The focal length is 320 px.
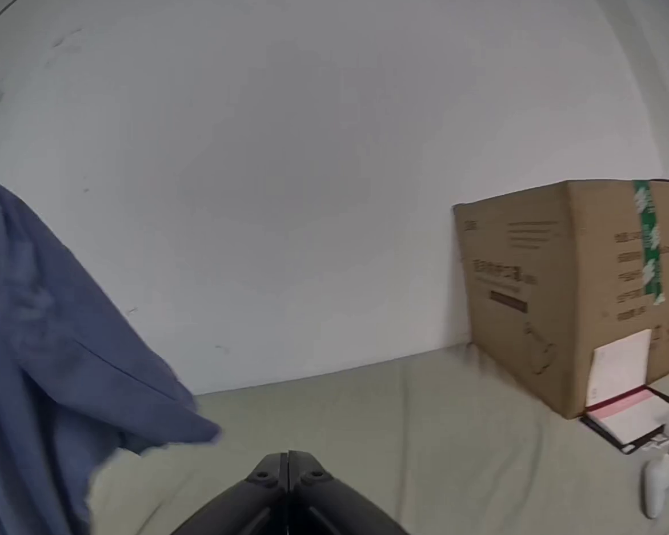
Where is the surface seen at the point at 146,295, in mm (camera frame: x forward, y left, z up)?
(1093, 713, -88)

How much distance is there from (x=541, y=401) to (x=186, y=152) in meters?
1.347

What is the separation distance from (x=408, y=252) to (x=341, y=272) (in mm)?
247

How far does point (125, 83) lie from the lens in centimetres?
103.8

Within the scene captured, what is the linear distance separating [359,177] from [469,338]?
712 mm

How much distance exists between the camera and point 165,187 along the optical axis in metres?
1.077

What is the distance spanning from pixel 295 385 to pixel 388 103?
1.059m

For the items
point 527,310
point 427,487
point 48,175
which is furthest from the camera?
point 48,175

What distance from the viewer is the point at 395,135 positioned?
3.629 feet

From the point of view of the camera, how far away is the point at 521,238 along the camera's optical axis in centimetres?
73.2

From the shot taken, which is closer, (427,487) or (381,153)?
(427,487)

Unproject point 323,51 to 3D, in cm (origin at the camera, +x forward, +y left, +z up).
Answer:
(107.3, 1.2, 82.0)

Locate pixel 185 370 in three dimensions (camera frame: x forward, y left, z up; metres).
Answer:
(1.115, 0.572, -0.392)

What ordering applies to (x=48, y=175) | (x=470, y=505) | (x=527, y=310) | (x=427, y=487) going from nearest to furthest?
(x=470, y=505)
(x=427, y=487)
(x=527, y=310)
(x=48, y=175)

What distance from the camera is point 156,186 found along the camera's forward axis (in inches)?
42.28

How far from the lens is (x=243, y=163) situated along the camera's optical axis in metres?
1.087

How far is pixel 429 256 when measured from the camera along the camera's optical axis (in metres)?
1.140

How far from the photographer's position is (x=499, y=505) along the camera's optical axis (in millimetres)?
389

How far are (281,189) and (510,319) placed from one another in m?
0.831

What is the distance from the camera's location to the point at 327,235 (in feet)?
3.665

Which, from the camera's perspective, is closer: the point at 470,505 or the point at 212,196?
the point at 470,505

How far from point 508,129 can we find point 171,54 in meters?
1.346

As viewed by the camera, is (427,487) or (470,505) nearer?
(470,505)
